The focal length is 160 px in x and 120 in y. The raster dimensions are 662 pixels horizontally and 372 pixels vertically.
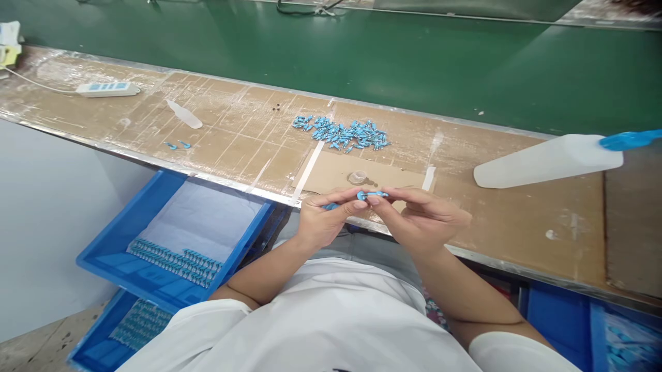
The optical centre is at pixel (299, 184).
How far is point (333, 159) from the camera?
40.2cm

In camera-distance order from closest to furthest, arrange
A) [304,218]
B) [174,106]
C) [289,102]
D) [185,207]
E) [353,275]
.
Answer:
[304,218]
[353,275]
[174,106]
[289,102]
[185,207]

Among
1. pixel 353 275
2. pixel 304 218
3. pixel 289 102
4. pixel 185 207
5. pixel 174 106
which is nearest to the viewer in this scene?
pixel 304 218

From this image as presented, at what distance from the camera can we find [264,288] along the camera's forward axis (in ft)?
0.87

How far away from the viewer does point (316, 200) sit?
230mm

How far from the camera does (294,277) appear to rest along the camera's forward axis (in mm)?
306

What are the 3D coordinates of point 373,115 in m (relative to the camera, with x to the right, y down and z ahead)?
(0.201, -0.247, 0.438)

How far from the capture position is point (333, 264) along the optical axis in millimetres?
339

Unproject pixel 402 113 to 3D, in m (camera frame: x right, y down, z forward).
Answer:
(0.277, -0.253, 0.434)

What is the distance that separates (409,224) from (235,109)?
565 millimetres

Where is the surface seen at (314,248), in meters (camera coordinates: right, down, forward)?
(0.022, 0.123, 0.236)

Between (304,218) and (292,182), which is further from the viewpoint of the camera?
(292,182)

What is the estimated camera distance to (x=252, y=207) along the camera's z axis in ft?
1.99

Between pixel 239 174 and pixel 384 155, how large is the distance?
36.9 centimetres

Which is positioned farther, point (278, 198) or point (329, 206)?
point (278, 198)

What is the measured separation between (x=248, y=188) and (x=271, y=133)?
0.21m

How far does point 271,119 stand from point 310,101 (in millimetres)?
137

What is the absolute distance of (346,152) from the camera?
1.339ft

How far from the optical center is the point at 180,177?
0.63m

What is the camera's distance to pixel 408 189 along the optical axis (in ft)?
0.57

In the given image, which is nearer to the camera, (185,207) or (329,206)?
(329,206)

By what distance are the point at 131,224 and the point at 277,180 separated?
0.58 metres

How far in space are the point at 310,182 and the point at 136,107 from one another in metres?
0.63
